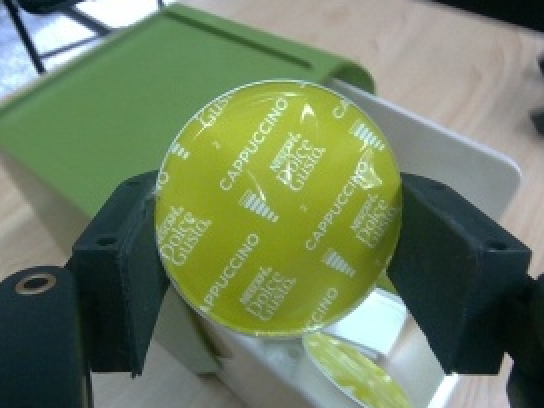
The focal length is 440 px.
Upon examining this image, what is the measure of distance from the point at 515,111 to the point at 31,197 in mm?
369

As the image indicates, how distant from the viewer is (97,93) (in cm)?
21.0

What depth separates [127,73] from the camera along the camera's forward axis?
8.64 inches

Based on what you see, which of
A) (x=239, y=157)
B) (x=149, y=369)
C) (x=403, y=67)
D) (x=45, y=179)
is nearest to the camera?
(x=239, y=157)

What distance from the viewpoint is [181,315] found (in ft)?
0.58

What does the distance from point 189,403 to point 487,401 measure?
0.16 m

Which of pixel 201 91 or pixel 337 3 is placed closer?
pixel 201 91

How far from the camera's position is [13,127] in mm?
196

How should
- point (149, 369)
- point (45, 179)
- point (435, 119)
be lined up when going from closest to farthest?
point (45, 179) → point (149, 369) → point (435, 119)

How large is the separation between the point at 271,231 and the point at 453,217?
0.03 m

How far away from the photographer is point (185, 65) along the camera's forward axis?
0.727ft

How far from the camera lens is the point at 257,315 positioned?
9.2 centimetres

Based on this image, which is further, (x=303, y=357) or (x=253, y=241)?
(x=303, y=357)

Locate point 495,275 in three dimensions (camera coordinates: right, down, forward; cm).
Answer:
(3.6, 1.1, 7.3)

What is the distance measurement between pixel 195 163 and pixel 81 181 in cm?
10.7

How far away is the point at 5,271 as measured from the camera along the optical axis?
0.29 meters

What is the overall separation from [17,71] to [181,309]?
159.8 cm

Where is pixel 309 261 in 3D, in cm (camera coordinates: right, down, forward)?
(0.7, 1.2, 9.0)

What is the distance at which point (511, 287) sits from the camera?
2.90 inches

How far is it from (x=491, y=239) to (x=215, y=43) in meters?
0.20

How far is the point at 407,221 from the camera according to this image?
93 mm

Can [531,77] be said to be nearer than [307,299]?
No

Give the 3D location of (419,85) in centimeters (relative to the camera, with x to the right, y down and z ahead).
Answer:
(13.1, -10.7, 39.6)
